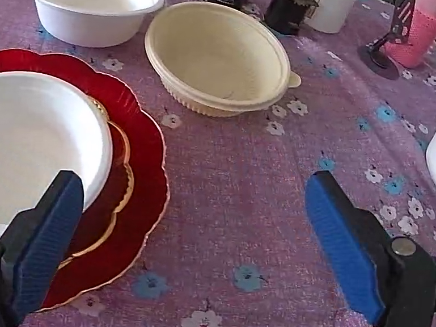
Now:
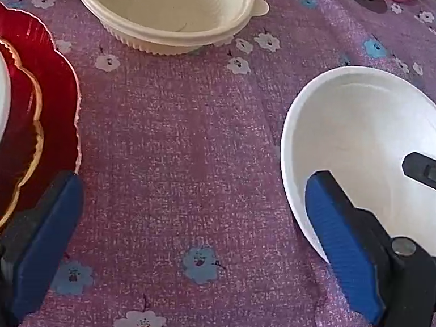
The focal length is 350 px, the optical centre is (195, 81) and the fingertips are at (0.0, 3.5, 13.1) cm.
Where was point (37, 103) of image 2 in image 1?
[126, 150]
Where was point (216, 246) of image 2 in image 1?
[260, 265]
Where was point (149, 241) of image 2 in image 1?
[209, 259]
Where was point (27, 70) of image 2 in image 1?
[115, 123]
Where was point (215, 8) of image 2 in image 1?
[257, 80]
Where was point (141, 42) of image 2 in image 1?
[199, 105]
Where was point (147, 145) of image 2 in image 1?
[206, 187]
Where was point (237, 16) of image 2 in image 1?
[276, 89]
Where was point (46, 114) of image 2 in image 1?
[134, 159]
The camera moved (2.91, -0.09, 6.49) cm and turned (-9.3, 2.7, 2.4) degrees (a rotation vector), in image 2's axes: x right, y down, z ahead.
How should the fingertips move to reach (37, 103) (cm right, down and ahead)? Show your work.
Same point in image 1: (126, 150)
Lens distortion: too large to triangulate
Estimated depth ≈ 18.4 cm
Right of the camera ≈ -9.0 cm
Down from the camera ≈ 1.3 cm
From the fingertips = (right, down, depth) − fingertips = (-9.0, 1.3, 18.4) − (0.0, 3.5, 13.1) = (-9.0, -2.2, 5.3) cm
Between the fingers? no
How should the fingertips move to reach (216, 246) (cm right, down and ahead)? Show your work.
Same point in image 1: (260, 265)
Lens distortion: too large to triangulate
Estimated depth ≈ 18.6 cm
Right of the camera ≈ 1.2 cm
Down from the camera ≈ 9.5 cm
From the fingertips = (right, down, depth) − fingertips = (1.2, 9.5, 18.6) − (0.0, 3.5, 13.1) = (1.2, 6.0, 5.5) cm
Between the fingers? no
